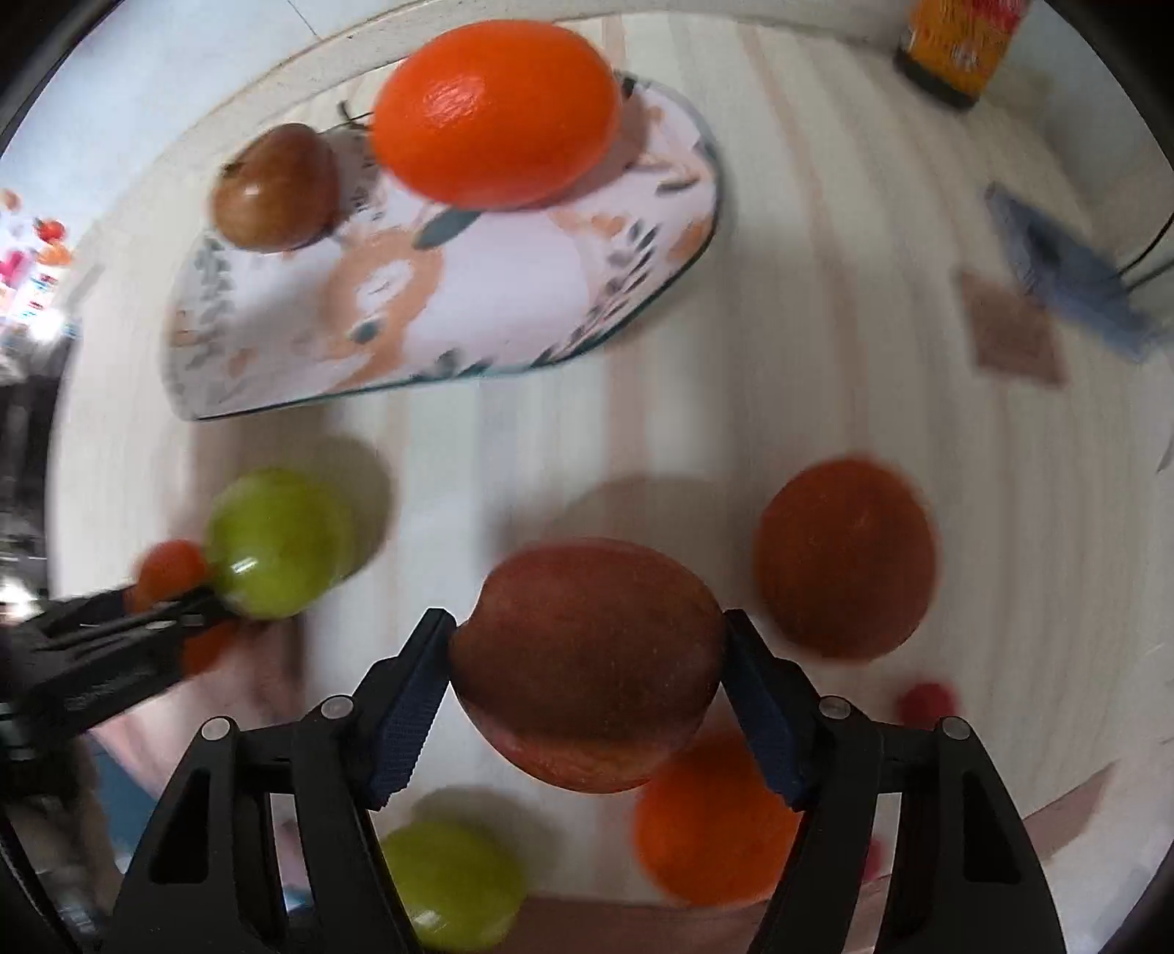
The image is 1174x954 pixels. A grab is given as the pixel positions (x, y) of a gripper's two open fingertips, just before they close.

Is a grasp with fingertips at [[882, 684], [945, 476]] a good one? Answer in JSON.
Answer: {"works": false, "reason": "slips"}

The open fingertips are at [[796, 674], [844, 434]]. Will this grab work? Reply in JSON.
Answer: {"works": true}

